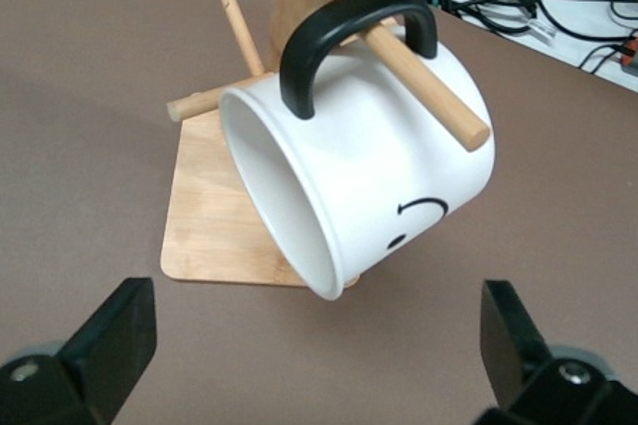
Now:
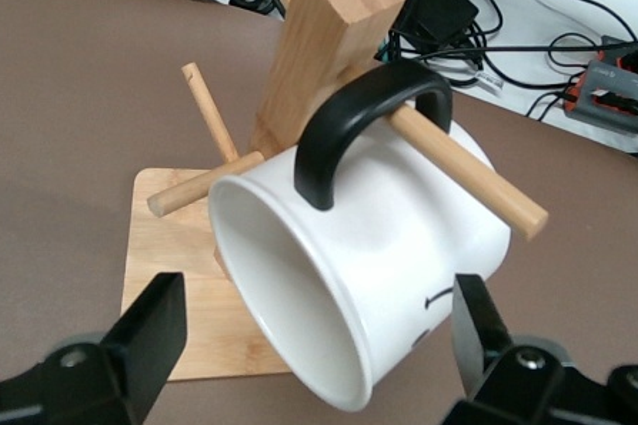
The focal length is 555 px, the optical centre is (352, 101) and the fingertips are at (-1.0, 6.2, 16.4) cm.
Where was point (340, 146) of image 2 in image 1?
[315, 59]
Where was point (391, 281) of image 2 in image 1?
[365, 190]
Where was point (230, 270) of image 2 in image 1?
[242, 176]
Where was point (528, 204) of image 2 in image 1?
[471, 118]
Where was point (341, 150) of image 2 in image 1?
[317, 63]
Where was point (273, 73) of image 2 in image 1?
out of view
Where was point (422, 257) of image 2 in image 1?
[397, 172]
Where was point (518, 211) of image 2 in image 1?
[461, 124]
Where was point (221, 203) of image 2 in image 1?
[229, 113]
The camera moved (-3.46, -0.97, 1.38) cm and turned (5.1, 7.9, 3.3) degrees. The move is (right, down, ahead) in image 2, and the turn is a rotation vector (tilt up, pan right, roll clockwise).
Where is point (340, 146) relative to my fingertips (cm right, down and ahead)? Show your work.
Same point in image 1: (315, 59)
Lens distortion: small
With the camera's turn undone = (315, 59) rotated by (-5.1, -7.9, -3.3) degrees = (236, 113)
Parallax in x = 236 − 340 = -104 px
Pixels from centre = 236 − 352 = -116 px
Depth = (focal length × move right − pixels from centre × move ahead) ÷ parallax = (555 × (-3.46) − (-116) × 1.38) ÷ (-104) = (-1920.3 − (-160.08)) ÷ (-104) = -1760.22 ÷ (-104) = 16.9 cm
Right of the camera = (x − centre x) × depth ÷ focal length = (340 − 352) × 16.9 ÷ 555 = -0.4 cm
Down from the camera = (y − centre y) × depth ÷ focal length = (146 − 101) × 16.9 ÷ 555 = 1.4 cm
From the fingertips = (right, down, depth) − fingertips = (-0.4, 1.4, 16.9) − (-1.0, 6.2, 16.4) = (0.6, -4.8, 0.5) cm
Between the fingers? no
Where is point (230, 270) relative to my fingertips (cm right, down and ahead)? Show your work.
Same point in image 1: (242, 176)
Lens distortion: small
With the camera's turn undone = (242, 176) rotated by (-5.1, -7.9, -3.3) degrees = (163, 240)
Parallax in x = 163 − 230 = -67 px
Pixels from centre = 163 − 352 = -189 px
Depth = (focal length × move right − pixels from centre × move ahead) ÷ parallax = (555 × (-3.46) − (-189) × 1.38) ÷ (-67) = (-1920.3 − (-260.82)) ÷ (-67) = -1659.48 ÷ (-67) = 24.8 cm
Right of the camera = (x − centre x) × depth ÷ focal length = (230 − 352) × 24.8 ÷ 555 = -5.5 cm
Down from the camera = (y − centre y) × depth ÷ focal length = (270 − 101) × 24.8 ÷ 555 = 7.6 cm
From the fingertips = (right, down, depth) − fingertips = (-5.5, 7.6, 24.8) − (-1.0, 6.2, 16.4) = (-4.5, 1.4, 8.4) cm
Between the fingers? no
